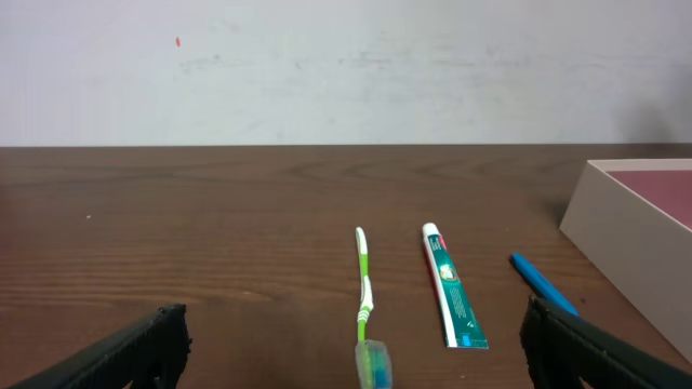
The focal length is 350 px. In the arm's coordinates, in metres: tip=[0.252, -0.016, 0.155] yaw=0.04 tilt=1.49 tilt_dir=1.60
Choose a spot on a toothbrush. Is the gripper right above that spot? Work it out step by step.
Toothbrush: at (373, 363)
Spot straight below the gripper: below the picture
Error right in the picture ≈ 0.027 m
Error up in the picture ≈ 0.090 m
Picture right, in the arm's axes = (cos(yaw), sin(yaw)) = (cos(0.04), sin(0.04)) = (0.999, 0.040)
Picture up, in the arm's axes = (-sin(yaw), cos(yaw)) = (-0.040, 0.999)
Move = error right * picture right + error up * picture up = 0.027 * (0.999, 0.040) + 0.090 * (-0.040, 0.999) = (0.023, 0.091) m
New position = tip + move = (0.252, -0.016) + (0.023, 0.091) = (0.275, 0.075) m
Distance to move = sqrt(0.023^2 + 0.091^2) = 0.094 m
Lined up (within 0.02 m)? 0.094 >= 0.02, so no
